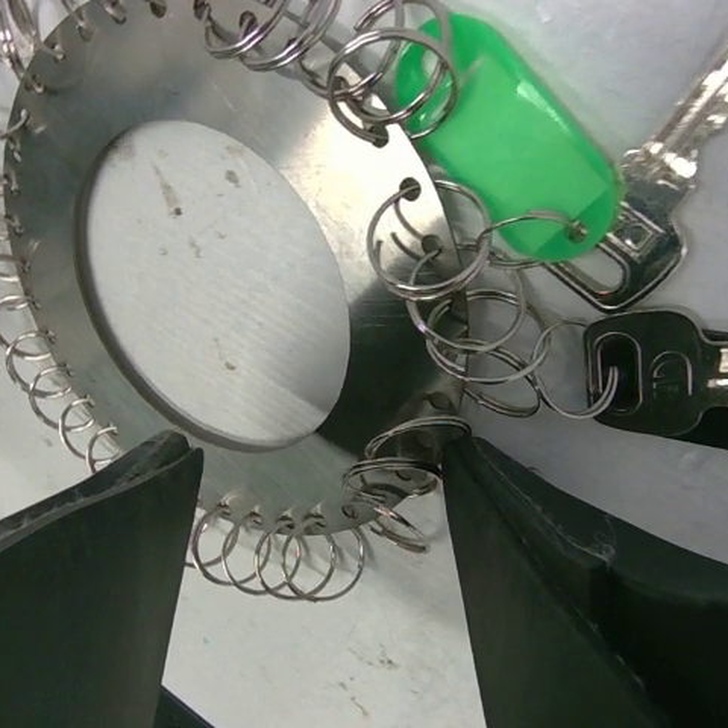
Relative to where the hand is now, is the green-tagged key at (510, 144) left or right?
With the gripper as reference, the green-tagged key at (510, 144) sits to the right.

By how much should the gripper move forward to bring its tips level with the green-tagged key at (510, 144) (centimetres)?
To be level with the green-tagged key at (510, 144), the gripper must still advance 2.0 cm.

